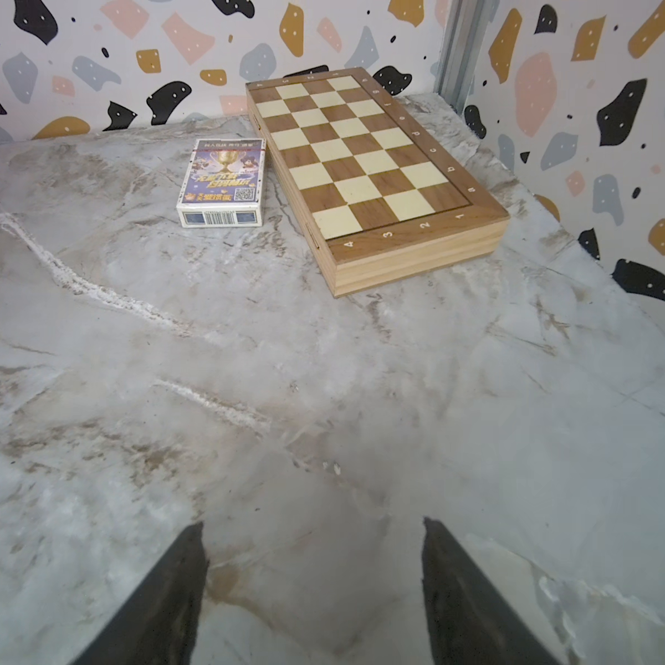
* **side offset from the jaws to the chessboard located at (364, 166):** 3.5 centimeters right
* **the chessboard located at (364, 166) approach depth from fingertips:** 23.0 centimeters
